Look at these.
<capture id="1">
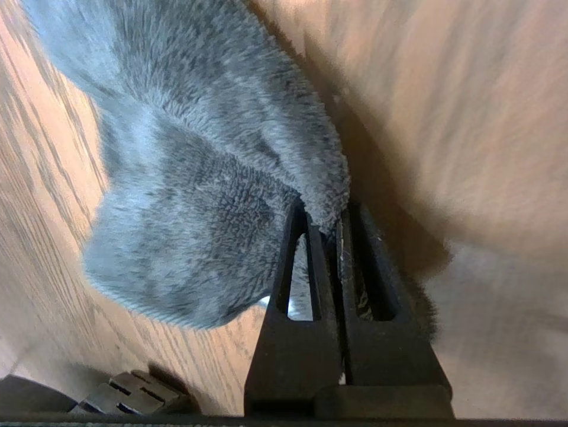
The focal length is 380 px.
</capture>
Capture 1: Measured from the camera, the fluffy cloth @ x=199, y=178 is 5.8 inches away.
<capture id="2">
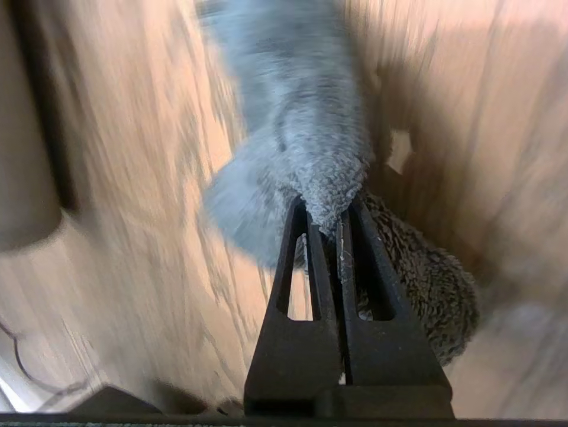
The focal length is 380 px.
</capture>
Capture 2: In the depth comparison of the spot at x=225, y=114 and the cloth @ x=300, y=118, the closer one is the cloth @ x=300, y=118.
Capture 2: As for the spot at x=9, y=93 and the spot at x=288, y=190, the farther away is the spot at x=9, y=93.
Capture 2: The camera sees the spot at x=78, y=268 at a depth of 18.8 inches.
